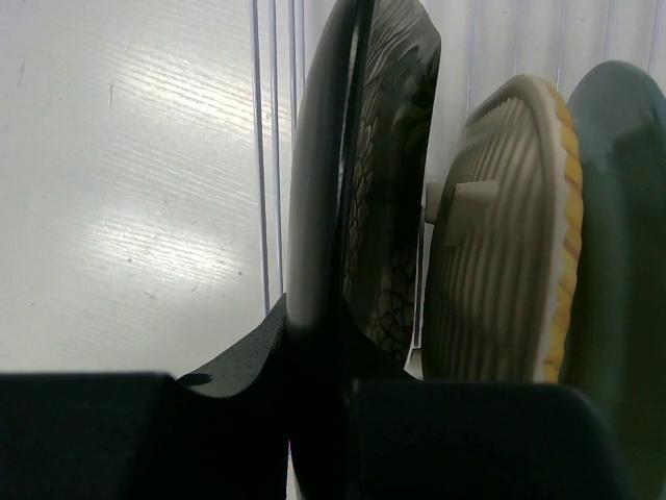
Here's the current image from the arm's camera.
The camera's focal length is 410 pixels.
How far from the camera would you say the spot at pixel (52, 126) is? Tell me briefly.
29.8 cm.

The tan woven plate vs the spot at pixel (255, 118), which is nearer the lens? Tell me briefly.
Going with the tan woven plate.

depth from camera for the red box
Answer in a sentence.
I can't find the red box in this picture.

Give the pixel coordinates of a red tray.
I don't see any red tray in this image.

